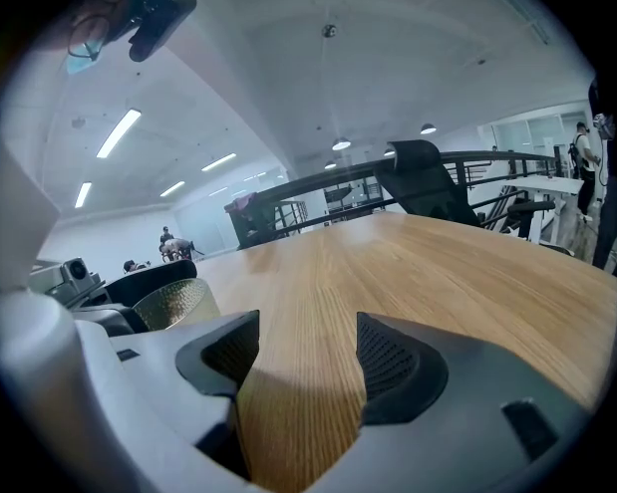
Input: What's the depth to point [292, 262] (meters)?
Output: Around 0.399m
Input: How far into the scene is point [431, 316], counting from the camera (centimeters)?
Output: Around 12.6cm
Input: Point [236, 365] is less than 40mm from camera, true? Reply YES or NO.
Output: NO
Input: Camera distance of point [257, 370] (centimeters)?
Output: Around 12.5cm
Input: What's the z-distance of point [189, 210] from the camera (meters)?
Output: Around 5.115m
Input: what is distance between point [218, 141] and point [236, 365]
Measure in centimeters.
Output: Around 531.0cm
